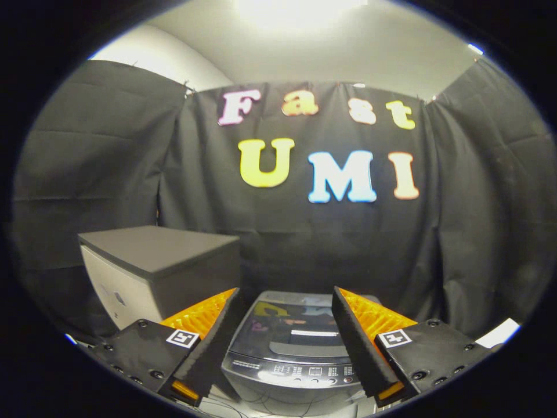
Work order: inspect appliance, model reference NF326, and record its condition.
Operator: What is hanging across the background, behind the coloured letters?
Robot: Black cloth
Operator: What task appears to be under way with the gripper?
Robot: Approaching or operating the appliance ahead
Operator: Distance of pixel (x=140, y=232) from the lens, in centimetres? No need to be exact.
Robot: 46 cm
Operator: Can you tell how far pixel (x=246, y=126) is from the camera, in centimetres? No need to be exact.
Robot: 107 cm
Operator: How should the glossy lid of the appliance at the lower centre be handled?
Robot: Gently, without scratching it
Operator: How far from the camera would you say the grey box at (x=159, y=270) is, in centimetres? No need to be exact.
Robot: 23 cm
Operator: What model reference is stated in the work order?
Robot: NF326
